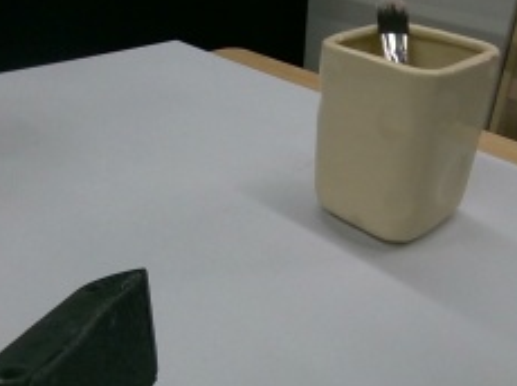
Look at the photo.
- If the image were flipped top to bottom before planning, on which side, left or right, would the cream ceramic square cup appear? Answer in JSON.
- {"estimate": "right"}
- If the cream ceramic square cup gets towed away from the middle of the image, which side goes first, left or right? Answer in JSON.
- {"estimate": "right"}
